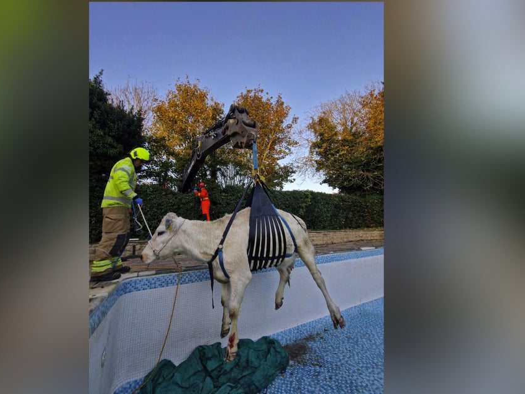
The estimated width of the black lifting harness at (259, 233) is 0.78m.
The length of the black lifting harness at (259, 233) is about 1.46m.
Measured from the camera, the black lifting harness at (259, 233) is 2.63m away.
